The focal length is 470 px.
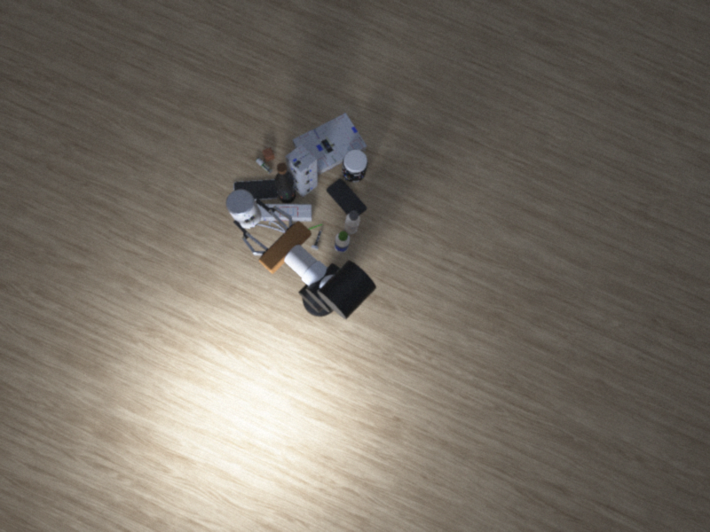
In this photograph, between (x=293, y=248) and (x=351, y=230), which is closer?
(x=293, y=248)

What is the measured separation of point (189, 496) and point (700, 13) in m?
2.627

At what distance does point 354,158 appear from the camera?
5.134ft

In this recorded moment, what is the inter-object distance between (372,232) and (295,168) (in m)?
0.356

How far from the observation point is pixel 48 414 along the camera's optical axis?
1414mm

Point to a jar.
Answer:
[354, 166]

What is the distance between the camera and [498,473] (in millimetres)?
1468

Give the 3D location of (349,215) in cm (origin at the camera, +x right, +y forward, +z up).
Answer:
(-1.8, 148.1, 16.2)

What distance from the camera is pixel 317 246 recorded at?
1.566 meters

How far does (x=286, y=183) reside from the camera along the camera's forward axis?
4.804 feet

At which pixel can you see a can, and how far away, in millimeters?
(243, 208), 1218 millimeters

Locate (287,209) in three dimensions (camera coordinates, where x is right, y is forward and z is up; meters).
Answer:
(-0.225, 1.571, 0.189)

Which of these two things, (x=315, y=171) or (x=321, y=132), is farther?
(x=321, y=132)

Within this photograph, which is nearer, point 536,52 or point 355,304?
point 355,304

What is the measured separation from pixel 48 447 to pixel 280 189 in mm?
1043

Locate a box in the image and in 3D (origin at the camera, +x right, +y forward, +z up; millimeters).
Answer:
(292,209), at (-210, 1572, 190)

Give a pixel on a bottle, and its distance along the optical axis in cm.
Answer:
[351,222], 150.1 cm

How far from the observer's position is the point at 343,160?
1.563 m

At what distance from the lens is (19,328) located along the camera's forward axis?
1462 mm

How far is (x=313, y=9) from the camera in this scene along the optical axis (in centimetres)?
179.3

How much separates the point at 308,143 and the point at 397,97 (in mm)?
388
